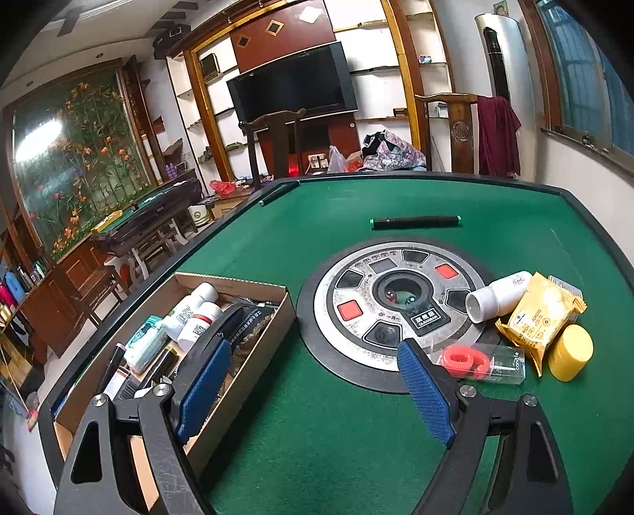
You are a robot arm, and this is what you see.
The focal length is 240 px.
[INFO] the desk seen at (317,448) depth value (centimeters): 14.2
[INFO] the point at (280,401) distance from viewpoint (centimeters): 18.0
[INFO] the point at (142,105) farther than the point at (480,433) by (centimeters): 201.6
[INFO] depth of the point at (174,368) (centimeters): 21.6
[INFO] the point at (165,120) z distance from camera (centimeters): 245.7
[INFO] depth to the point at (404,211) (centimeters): 39.1
